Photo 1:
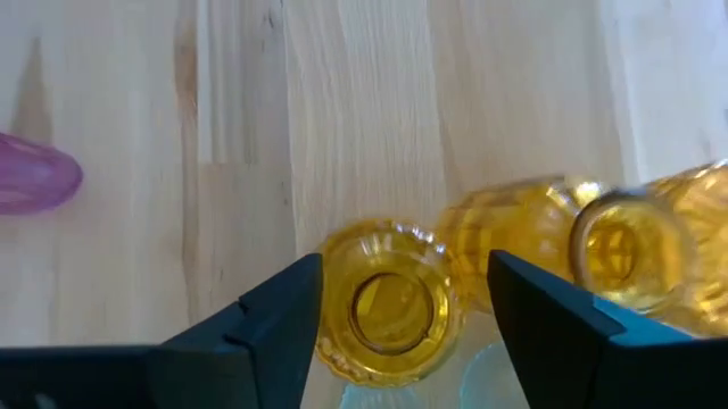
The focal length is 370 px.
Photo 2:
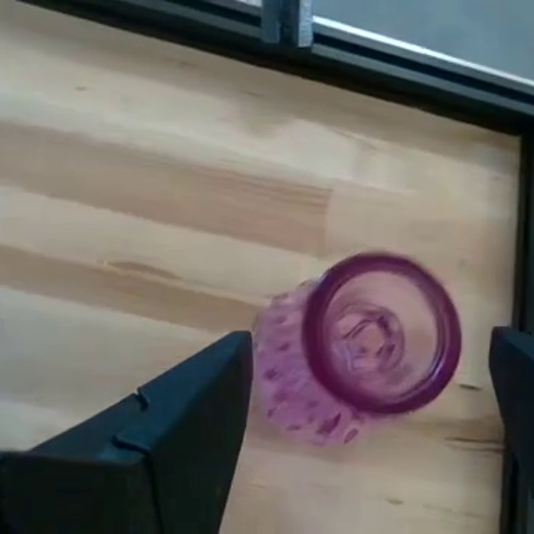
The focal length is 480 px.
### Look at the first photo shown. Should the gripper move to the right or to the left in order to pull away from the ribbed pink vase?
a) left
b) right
b

